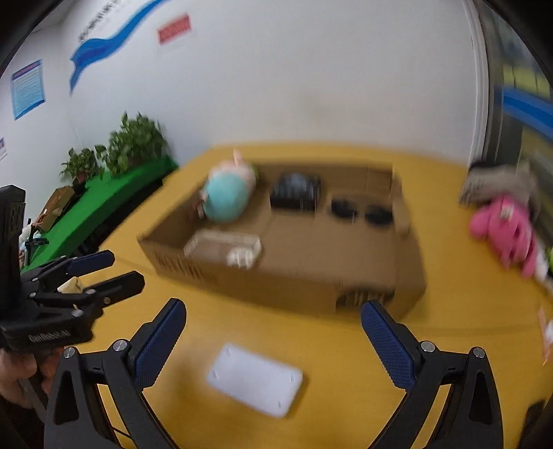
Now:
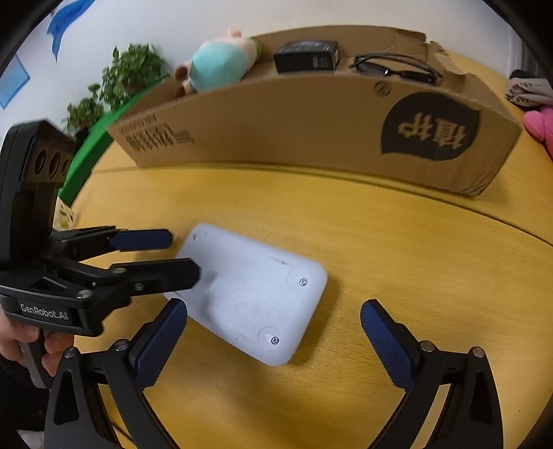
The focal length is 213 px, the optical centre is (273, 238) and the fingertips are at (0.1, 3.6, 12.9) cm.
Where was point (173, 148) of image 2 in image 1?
[199, 281]
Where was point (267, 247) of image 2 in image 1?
[266, 357]
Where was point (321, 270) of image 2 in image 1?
[301, 375]
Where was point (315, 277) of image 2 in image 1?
[298, 378]
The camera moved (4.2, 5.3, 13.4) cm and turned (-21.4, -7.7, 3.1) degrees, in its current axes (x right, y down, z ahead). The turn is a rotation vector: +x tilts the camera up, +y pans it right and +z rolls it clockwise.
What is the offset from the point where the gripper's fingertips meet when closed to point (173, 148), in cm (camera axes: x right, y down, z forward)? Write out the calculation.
Same point in image 1: (199, 281)
Lens distortion: too large to triangulate
Depth by eye ~ 22.4 cm
Right of the camera ~ -12.3 cm
Down from the camera ~ -11.1 cm
Offset = (right, down, depth) - fingertips = (-12.3, -11.1, 22.4) - (0.1, 3.6, 12.9) = (-12.4, -14.7, 9.5) cm
Would the fingertips close on that exact spot? no
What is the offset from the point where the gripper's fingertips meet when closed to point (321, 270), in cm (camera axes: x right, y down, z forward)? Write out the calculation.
Same point in image 1: (301, 375)
Lens distortion: too large to triangulate
Depth by eye ~ 11.8 cm
Right of the camera = (x - centre x) * depth / focal length = (321 - 273) * 11.8 / 213 = 2.7 cm
Down from the camera = (y - centre y) * depth / focal length = (270 - 238) * 11.8 / 213 = 1.8 cm
Offset = (right, down, depth) - fingertips = (2.7, 1.8, 11.8) - (0.1, 3.6, 12.9) = (2.6, -1.8, -1.1) cm
Would the fingertips close on that exact spot? no
